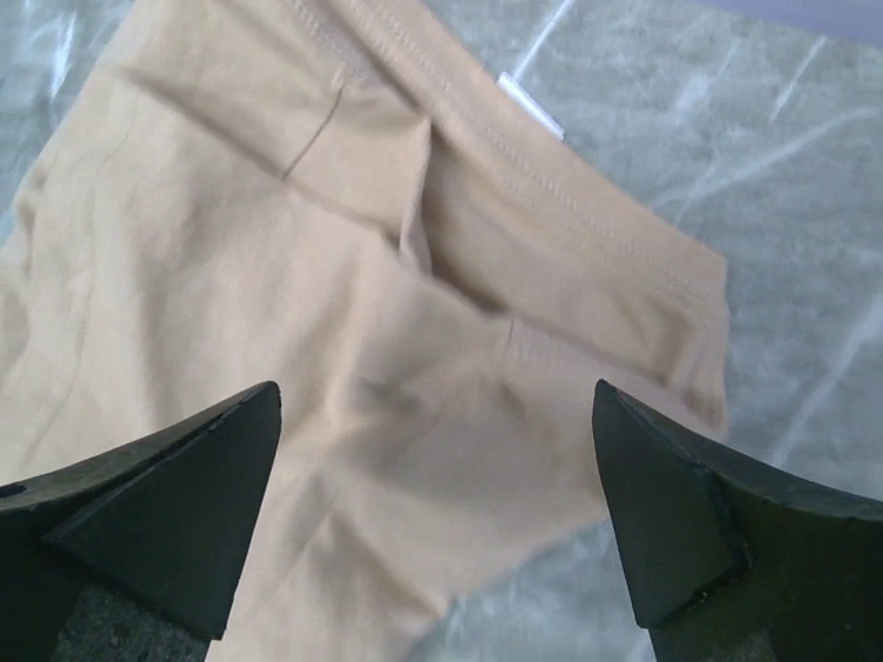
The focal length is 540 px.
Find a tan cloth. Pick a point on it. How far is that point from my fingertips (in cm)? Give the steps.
Where the fingertips would meet: at (433, 395), depth ≈ 14.9 cm
Tan cloth: at (290, 192), depth ≈ 19.7 cm
Forward = object depth - fingertip depth = 19.7 - 14.9 = 4.8 cm
Right of the fingertips ≈ -5.4 cm
Down from the fingertips ≈ -6.8 cm
Straight-line distance = √(forward² + right² + down²) = √(4.8² + (-5.4)² + (-6.8)²) = 9.9 cm
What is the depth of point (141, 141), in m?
0.201
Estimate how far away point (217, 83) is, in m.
0.197
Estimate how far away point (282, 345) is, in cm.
20.2
